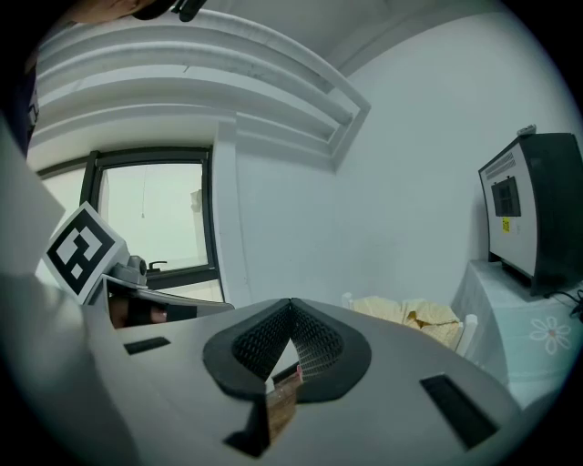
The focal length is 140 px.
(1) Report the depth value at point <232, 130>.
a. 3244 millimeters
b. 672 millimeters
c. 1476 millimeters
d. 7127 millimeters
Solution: b
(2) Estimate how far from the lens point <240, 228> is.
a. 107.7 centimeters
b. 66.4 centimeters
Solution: b
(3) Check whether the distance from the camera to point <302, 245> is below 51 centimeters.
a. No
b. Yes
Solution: a
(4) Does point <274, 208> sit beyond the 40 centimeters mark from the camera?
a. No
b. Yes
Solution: b
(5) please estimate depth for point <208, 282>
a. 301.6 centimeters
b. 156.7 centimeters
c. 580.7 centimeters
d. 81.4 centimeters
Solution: d
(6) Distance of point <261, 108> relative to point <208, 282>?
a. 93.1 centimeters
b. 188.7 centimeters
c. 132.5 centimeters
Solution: c
